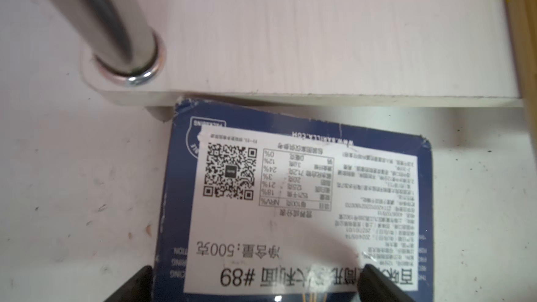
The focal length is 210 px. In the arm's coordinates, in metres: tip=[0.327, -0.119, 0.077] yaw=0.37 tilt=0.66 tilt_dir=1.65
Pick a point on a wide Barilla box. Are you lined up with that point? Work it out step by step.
Wide Barilla box: at (295, 200)
Where the gripper would land if lowered straight down: (255, 278)
Gap right in the picture ≈ 0.016 m
Gap up in the picture ≈ 0.033 m
Picture right, in the arm's axes = (cos(yaw), sin(yaw)) = (cos(0.37), sin(0.37)) = (0.932, 0.362)
Picture up, in the arm's axes = (-sin(yaw), cos(yaw)) = (-0.362, 0.932)
Move = gap right * picture right + gap up * picture up = 0.016 * (0.932, 0.362) + 0.033 * (-0.362, 0.932) = (0.003, 0.037) m
Target = tip + move = (0.327, -0.119) + (0.003, 0.037) = (0.330, -0.082) m
Distance to move = sqrt(0.003^2 + 0.037^2) = 0.037 m
Lined up (within 0.02 m)? 0.037 >= 0.02, so no
